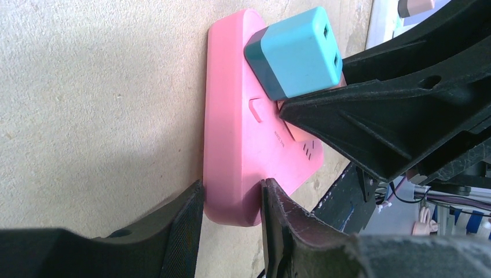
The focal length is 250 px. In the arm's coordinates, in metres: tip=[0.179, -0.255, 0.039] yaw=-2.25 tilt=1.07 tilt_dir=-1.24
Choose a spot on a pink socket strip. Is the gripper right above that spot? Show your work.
Pink socket strip: pixel (255, 153)
Where the gripper would land: (235, 182)
Offset right in the image ~ 0.005 m
Offset up in the image ~ 0.017 m
Image right, in the arm's axes = (cos(yaw), sin(yaw)) = (cos(-2.25), sin(-2.25)) = (-0.628, -0.778)
Image up, in the arm's axes = (-sin(yaw), cos(yaw)) = (0.778, -0.628)
Move = offset right * image right + offset up * image up = 0.005 * (-0.628, -0.778) + 0.017 * (0.778, -0.628) = (0.010, -0.015) m
Goal = tip + move = (0.179, -0.255) + (0.010, -0.015) = (0.189, -0.270) m
Distance to move = sqrt(0.010**2 + (-0.015)**2) = 0.018 m
Lined up (within 0.02 m)? 0.018 < 0.02, so yes
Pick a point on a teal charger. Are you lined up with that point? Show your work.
Teal charger: pixel (292, 54)
Where the gripper would land: (235, 182)
Offset right in the image ~ 0.008 m
Offset up in the image ~ 0.070 m
Image right, in the arm's axes = (cos(yaw), sin(yaw)) = (cos(-2.25), sin(-2.25)) = (-0.628, -0.778)
Image up, in the arm's axes = (-sin(yaw), cos(yaw)) = (0.778, -0.628)
Move = offset right * image right + offset up * image up = 0.008 * (-0.628, -0.778) + 0.070 * (0.778, -0.628) = (0.049, -0.050) m
Goal = tip + move = (0.179, -0.255) + (0.049, -0.050) = (0.228, -0.305) m
Distance to move = sqrt(0.049**2 + (-0.050)**2) = 0.070 m
Lined up (within 0.02 m)? 0.070 >= 0.02, so no
